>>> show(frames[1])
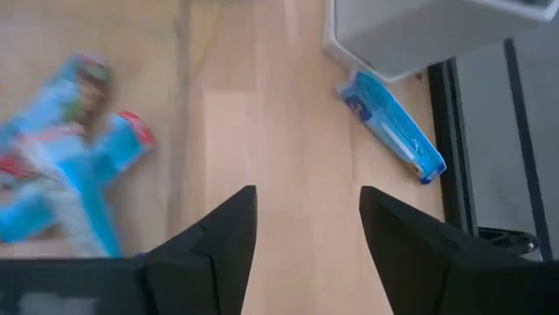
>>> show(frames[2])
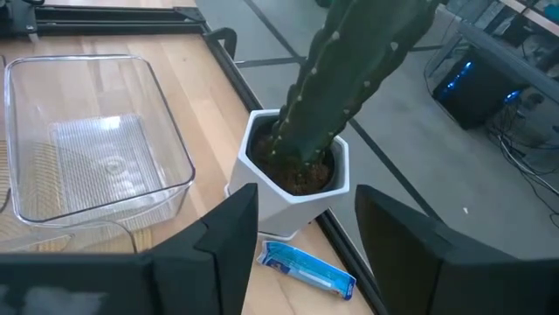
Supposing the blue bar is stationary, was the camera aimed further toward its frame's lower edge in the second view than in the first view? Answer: no
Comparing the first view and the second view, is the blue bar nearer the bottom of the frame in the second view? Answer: yes
